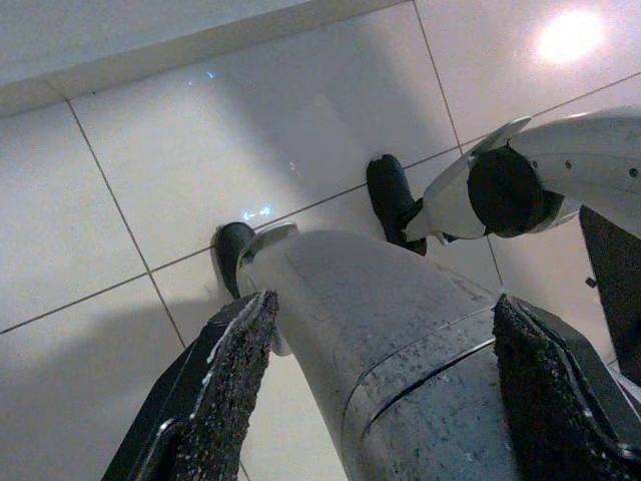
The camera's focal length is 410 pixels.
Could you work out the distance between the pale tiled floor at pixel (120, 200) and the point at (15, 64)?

0.193 metres

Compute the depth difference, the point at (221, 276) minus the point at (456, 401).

0.520 metres

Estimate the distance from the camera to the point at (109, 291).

0.569 metres

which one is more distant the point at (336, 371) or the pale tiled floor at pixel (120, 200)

The pale tiled floor at pixel (120, 200)

